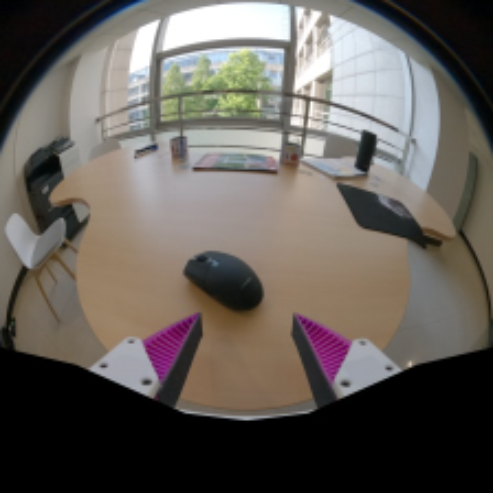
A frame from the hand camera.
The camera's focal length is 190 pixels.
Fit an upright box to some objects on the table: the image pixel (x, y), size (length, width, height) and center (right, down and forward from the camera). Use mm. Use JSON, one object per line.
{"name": "black computer mouse", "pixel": [225, 278], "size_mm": [101, 52, 36], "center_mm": [-29, 43, 236]}

